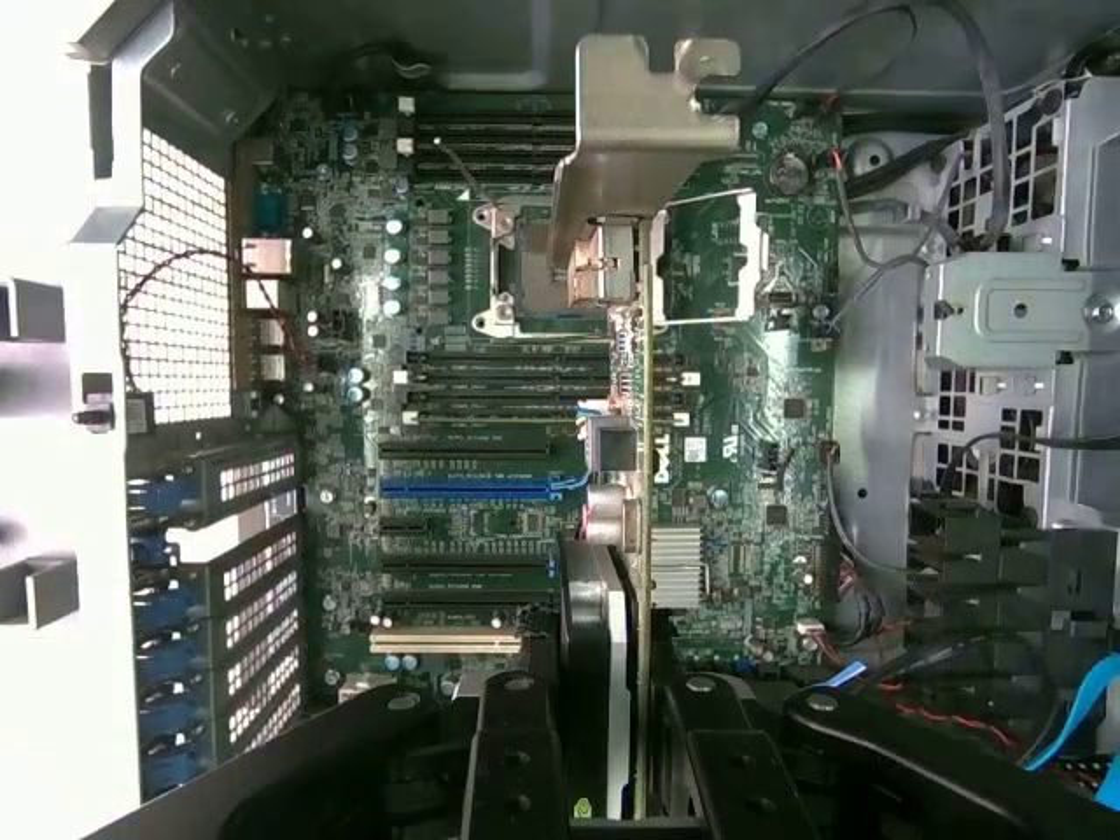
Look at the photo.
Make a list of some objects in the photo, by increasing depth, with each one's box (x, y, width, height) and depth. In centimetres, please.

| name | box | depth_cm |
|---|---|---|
| black cable | [938, 430, 182, 64] | 29.5 |
| blue cable | [1026, 654, 94, 156] | 30.4 |
| black cable | [852, 630, 210, 135] | 32.3 |
| black cable | [318, 40, 116, 48] | 33.0 |
| green computer motherboard | [254, 93, 584, 605] | 36.6 |
| black cable | [828, 156, 133, 175] | 37.1 |
| silver heat sink | [651, 525, 54, 84] | 37.1 |
| black cable | [842, 110, 133, 28] | 37.2 |
| black cable | [845, 133, 121, 68] | 37.4 |
| black cable | [835, 579, 51, 70] | 38.1 |
| black cable | [850, 198, 111, 56] | 38.2 |

